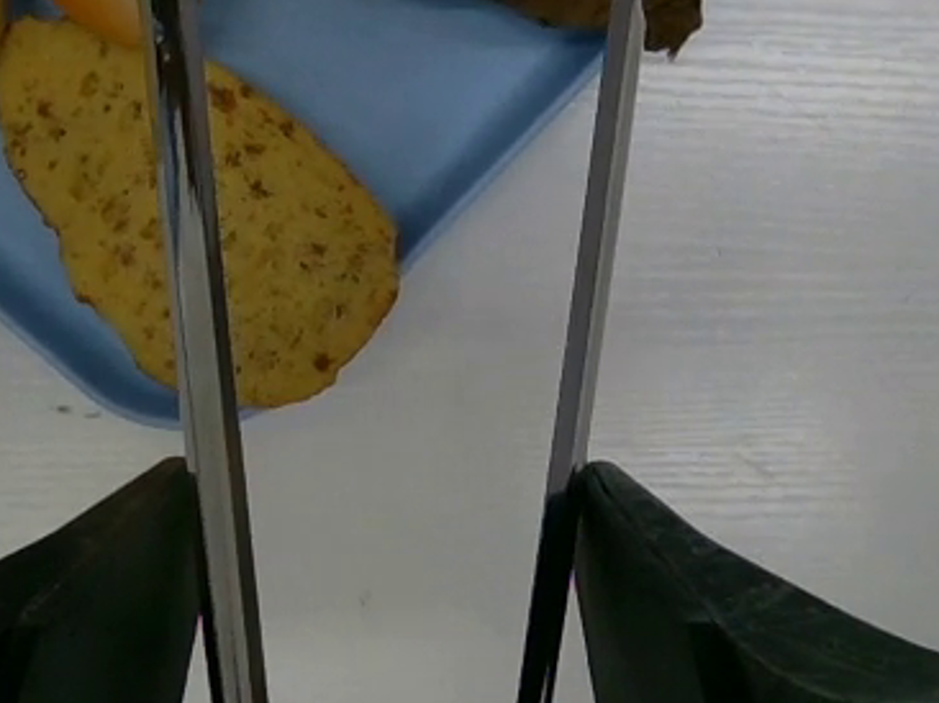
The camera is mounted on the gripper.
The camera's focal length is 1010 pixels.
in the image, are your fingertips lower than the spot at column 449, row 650 no
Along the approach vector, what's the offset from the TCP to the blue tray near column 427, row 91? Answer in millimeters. 111
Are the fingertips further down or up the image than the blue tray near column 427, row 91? down
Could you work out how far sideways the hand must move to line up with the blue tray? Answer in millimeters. right 5
